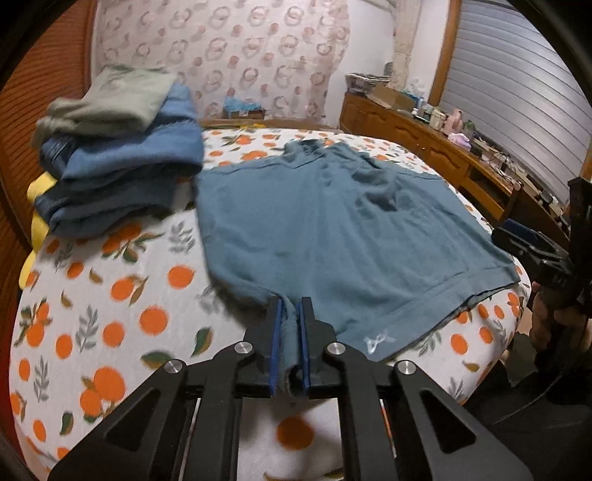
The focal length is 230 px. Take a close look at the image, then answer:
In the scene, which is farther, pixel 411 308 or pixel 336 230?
pixel 336 230

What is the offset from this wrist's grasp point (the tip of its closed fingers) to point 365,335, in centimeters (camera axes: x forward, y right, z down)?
(0.3, 4.8, 2.0)

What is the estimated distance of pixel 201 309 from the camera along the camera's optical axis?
138 millimetres

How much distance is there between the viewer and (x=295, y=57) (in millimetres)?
1466

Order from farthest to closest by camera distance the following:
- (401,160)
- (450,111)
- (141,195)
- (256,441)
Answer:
(450,111) > (401,160) > (141,195) > (256,441)

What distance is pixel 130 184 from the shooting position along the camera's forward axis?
0.512 feet

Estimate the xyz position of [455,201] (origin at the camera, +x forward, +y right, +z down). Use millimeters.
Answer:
(309, 280, -83)

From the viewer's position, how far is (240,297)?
139 mm

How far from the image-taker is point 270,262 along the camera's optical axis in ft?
0.537

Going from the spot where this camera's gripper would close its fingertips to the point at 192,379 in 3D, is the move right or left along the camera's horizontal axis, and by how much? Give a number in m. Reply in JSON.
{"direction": "left", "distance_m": 0.031}

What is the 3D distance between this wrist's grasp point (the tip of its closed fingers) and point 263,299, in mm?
17

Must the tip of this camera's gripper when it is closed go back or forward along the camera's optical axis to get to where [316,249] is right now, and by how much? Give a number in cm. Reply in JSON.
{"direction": "forward", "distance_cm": 4.9}

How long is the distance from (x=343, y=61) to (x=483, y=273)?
226.2cm

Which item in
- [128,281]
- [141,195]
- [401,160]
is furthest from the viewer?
[401,160]

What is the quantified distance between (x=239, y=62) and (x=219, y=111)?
0.484 metres

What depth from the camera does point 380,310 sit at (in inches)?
5.94

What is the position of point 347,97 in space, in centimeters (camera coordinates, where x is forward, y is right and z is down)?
(181.2, 55.1, -146.8)

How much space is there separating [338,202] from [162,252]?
17.5 cm

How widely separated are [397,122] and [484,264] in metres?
1.613

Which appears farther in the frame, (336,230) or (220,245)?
(336,230)

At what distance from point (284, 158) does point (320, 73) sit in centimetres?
200.0

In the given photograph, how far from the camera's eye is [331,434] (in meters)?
0.094

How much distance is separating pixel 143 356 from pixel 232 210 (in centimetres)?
14.2

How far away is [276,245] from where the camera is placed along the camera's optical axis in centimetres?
17.7

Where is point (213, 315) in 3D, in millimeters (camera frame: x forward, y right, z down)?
(137, -49, 42)

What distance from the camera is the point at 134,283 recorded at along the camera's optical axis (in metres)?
0.139

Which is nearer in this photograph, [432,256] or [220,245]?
[220,245]
